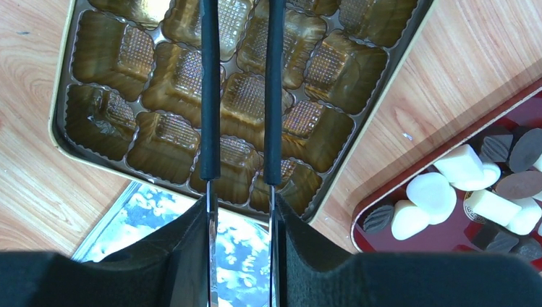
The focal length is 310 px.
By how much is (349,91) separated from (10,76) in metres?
0.25

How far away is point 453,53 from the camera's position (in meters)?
0.24

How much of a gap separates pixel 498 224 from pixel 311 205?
0.584ft

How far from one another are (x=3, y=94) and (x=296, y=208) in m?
0.24

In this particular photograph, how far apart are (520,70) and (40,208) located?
16.11 inches

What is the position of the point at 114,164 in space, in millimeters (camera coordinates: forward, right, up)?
(195, -101, -7)

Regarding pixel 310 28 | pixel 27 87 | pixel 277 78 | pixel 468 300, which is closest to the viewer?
pixel 468 300

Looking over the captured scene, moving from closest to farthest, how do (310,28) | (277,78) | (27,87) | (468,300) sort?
(468,300) → (277,78) → (310,28) → (27,87)

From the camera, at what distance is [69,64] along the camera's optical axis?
6.75 inches

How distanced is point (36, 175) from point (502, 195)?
0.39m

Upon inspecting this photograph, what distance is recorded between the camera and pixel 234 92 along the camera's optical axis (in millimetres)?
225

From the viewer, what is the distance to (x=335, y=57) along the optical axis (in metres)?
0.21

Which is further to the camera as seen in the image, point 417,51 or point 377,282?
point 417,51

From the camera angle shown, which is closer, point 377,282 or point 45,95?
point 377,282

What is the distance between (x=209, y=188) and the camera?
139 mm

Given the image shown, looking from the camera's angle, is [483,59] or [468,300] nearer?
[468,300]

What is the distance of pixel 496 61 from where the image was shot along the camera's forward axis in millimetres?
242

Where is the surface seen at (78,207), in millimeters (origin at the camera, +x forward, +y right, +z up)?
(263, -170, -47)

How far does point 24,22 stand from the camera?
0.21 m

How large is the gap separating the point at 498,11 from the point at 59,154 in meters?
0.35

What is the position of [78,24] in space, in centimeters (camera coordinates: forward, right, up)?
(16.3, -10.4, 7.0)

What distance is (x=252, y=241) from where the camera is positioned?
0.933 feet

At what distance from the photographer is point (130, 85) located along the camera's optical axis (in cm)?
19.9
